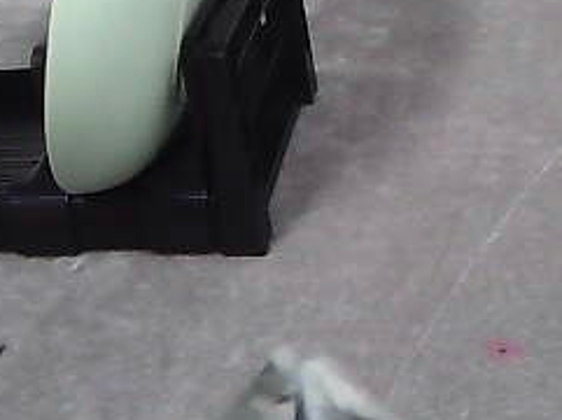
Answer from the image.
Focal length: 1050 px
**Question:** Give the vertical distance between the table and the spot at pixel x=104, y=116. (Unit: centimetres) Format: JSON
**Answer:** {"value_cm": 7}

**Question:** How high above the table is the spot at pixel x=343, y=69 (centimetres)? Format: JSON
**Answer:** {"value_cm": 0}

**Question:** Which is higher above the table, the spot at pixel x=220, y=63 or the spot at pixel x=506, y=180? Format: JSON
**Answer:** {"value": "spot at pixel x=220, y=63"}

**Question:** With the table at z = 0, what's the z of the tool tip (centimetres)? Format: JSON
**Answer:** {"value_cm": 12}

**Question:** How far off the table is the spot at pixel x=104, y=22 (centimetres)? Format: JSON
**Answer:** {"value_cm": 10}

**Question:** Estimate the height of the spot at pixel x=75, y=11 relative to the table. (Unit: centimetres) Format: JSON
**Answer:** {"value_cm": 11}

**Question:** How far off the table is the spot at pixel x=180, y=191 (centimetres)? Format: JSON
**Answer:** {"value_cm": 2}

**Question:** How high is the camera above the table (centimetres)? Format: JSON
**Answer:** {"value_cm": 21}

